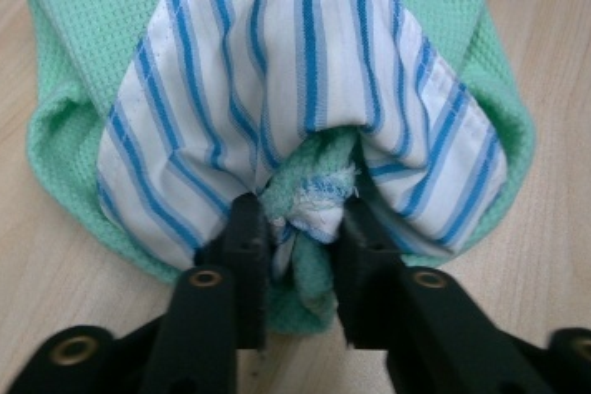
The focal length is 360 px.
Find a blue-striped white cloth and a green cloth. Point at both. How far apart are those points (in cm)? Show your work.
Blue-striped white cloth: pixel (258, 72), depth ≈ 8.6 cm
Green cloth: pixel (88, 29), depth ≈ 9.7 cm
Gap in the image plane ≈ 4.9 cm
Depth gap = 9.7 - 8.6 = 1.1 cm
Total distance = sqrt(gap in the image plane^2 + depth gap^2) = sqrt(4.9^2 + 1.1^2) = 5.0 cm
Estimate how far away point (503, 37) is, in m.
0.141
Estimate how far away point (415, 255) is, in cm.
9.5
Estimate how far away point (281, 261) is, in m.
0.088
